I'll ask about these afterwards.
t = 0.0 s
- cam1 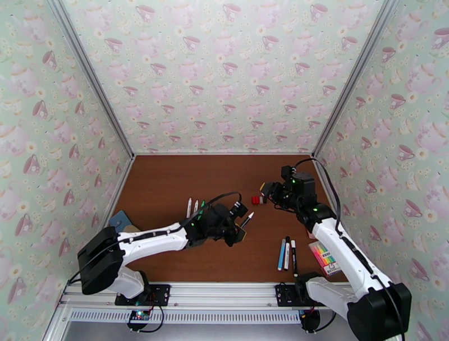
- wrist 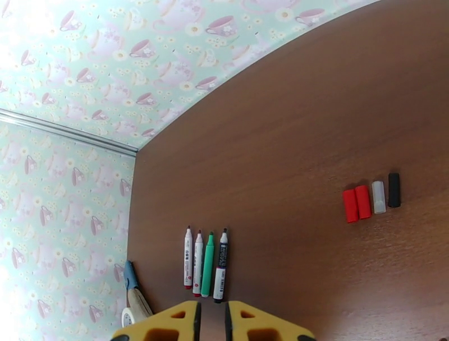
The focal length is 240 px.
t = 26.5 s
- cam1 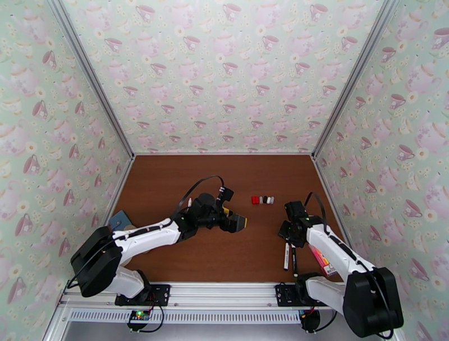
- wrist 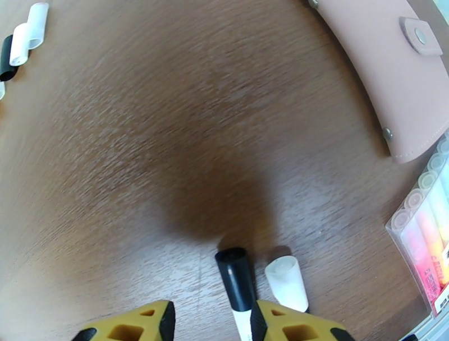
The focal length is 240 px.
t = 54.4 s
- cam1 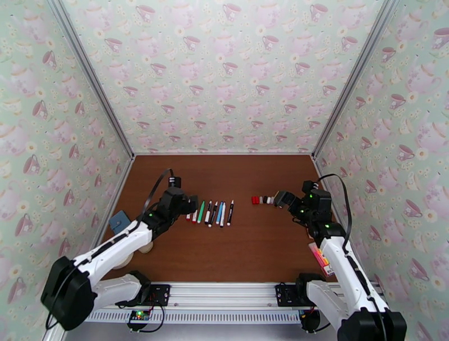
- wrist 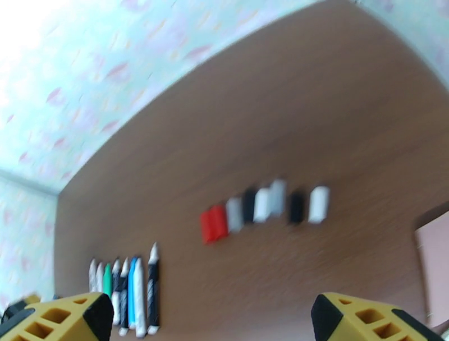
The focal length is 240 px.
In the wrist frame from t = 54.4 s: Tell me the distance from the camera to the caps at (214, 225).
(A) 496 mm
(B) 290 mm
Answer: (B)
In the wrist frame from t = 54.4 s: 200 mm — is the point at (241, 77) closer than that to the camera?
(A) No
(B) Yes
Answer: (A)
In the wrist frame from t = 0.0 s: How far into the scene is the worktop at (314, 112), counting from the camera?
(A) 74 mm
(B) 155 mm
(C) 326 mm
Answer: (C)
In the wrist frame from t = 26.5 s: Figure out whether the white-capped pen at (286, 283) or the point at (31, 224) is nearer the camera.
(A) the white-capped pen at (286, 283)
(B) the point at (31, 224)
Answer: (A)
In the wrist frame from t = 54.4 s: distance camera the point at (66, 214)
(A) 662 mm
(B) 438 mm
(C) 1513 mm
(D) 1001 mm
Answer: (A)
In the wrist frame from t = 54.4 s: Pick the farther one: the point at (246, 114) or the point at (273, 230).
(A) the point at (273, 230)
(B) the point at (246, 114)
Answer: (B)
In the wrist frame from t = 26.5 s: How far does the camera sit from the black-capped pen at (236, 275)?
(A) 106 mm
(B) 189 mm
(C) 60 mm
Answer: (A)
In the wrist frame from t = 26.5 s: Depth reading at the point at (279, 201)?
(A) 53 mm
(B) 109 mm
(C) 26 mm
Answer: (B)
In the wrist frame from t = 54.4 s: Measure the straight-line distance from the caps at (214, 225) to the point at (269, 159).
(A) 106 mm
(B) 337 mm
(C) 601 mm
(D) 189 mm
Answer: (A)
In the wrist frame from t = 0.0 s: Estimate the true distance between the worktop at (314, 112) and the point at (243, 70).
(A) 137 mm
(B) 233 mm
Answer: (B)
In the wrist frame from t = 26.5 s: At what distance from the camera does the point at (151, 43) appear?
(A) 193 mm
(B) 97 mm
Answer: (B)
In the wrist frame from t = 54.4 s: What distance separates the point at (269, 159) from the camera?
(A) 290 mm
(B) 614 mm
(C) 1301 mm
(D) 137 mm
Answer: (A)
